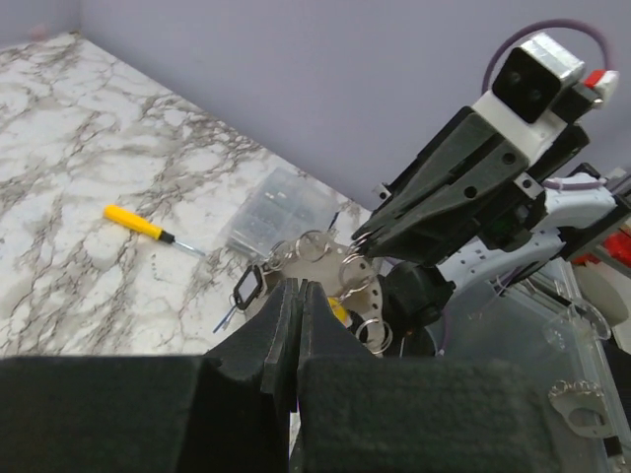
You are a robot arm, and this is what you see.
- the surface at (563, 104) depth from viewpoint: 9.4 inches
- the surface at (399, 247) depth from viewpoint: 9.9 inches
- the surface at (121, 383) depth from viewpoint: 1.3 inches
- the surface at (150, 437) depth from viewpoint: 1.2 inches
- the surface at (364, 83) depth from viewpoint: 27.7 inches
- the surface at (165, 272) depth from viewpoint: 20.4 inches
